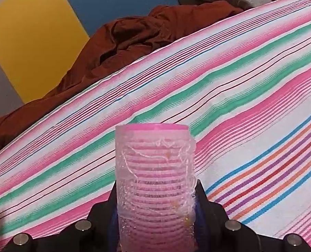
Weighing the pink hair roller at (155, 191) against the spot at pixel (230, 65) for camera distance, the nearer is the pink hair roller at (155, 191).
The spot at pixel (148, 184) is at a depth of 3.5 inches.
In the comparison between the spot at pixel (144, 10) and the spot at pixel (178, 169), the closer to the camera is the spot at pixel (178, 169).
